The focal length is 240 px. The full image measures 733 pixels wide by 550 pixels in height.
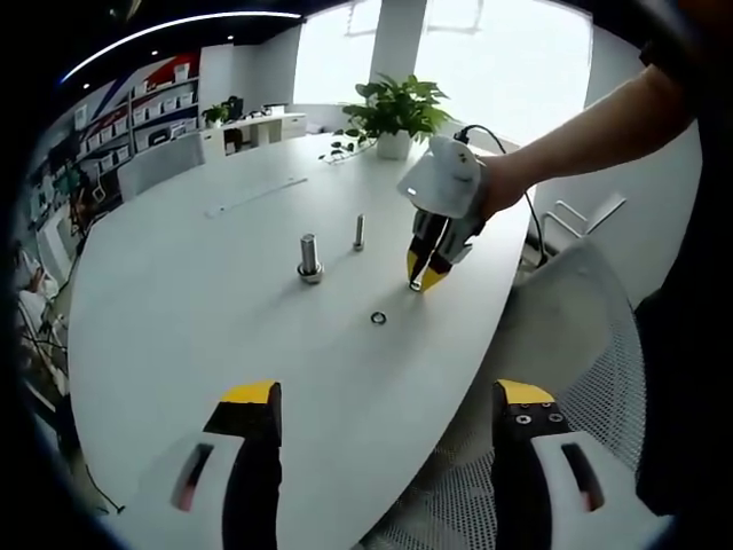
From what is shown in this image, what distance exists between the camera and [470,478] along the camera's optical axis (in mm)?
149

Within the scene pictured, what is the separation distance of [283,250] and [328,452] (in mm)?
299

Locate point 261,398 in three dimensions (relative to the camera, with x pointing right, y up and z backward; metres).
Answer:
(-0.052, -0.052, -0.089)

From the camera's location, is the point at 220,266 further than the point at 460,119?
No

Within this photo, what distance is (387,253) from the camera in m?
0.389

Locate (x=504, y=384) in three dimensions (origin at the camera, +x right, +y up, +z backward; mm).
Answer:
(60, -50, -98)

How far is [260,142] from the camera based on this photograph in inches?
97.74

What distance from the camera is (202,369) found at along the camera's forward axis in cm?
19.8

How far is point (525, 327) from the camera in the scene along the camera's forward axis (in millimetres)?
290

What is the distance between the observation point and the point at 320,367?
231 millimetres

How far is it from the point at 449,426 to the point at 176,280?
16.61 inches

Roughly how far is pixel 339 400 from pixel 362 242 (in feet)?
0.812

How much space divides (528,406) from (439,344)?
193 mm

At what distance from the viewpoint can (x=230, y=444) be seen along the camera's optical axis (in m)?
0.057

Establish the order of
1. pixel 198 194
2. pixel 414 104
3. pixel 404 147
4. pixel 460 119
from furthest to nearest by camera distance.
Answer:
pixel 460 119, pixel 404 147, pixel 414 104, pixel 198 194

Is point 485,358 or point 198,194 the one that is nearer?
point 485,358

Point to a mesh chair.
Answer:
[550,332]

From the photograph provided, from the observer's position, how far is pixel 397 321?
0.289 metres
